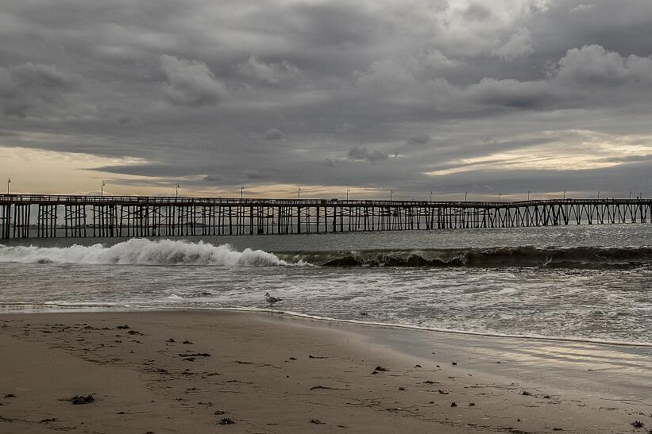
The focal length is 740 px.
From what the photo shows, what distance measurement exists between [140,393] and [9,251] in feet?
124

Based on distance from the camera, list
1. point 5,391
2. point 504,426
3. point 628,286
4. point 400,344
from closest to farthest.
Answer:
point 504,426 → point 5,391 → point 400,344 → point 628,286

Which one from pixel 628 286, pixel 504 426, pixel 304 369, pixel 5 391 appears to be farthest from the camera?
pixel 628 286

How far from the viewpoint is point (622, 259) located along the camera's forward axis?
27.2m

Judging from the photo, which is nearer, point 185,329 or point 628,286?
point 185,329

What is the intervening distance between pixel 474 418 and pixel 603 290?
11.9 m

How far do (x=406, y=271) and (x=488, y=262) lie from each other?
4.83 metres

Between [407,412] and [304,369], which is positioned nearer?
[407,412]

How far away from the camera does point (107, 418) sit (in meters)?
6.02

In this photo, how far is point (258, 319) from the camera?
13.3 m

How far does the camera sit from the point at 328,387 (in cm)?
731

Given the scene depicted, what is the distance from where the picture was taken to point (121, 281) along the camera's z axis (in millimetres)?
22597

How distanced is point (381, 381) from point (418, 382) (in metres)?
0.38

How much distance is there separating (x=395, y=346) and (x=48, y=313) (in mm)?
7273

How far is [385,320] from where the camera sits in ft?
43.5

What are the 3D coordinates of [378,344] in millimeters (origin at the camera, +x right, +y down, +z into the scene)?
(783, 1688, 10201)

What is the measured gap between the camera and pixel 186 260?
114ft

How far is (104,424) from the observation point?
584 cm

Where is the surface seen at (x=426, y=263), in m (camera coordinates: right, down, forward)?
(4.31, 1.89, 30.40)

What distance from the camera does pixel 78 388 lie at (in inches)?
283

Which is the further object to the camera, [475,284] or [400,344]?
[475,284]

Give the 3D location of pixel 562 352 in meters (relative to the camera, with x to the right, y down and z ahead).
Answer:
(2.91, 1.65, 8.88)

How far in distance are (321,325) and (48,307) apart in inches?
241
